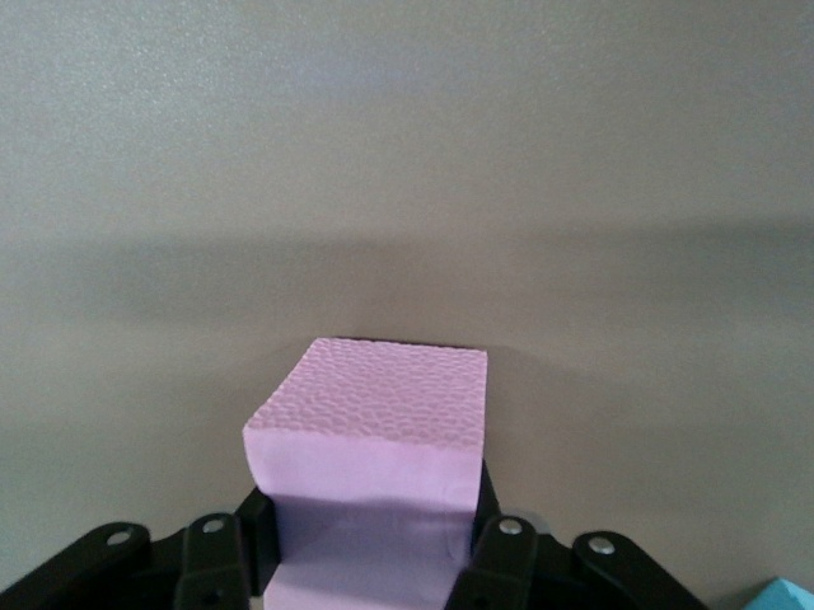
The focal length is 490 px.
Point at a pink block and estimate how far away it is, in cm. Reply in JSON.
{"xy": [365, 444], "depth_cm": 11.8}
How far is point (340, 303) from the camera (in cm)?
17.3
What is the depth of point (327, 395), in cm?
13.6
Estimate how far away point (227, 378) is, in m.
0.185
